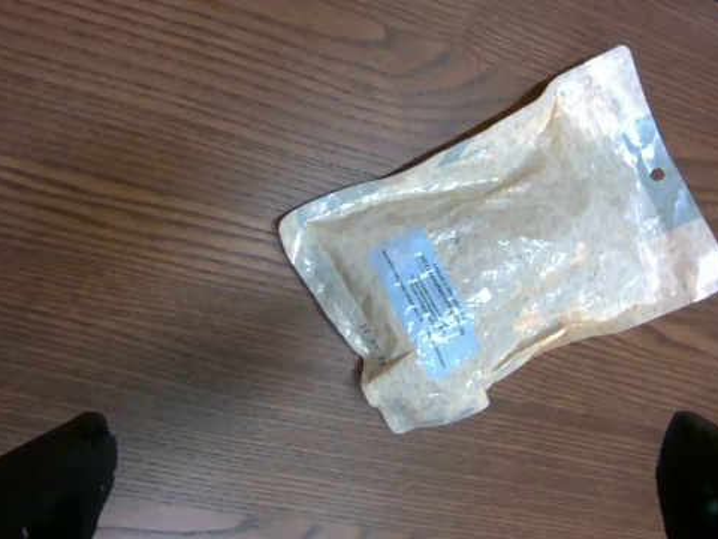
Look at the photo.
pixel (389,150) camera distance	27.7 centimetres
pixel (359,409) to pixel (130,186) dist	17.4 centimetres
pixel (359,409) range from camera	28.1 centimetres
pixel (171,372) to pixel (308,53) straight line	18.7 centimetres
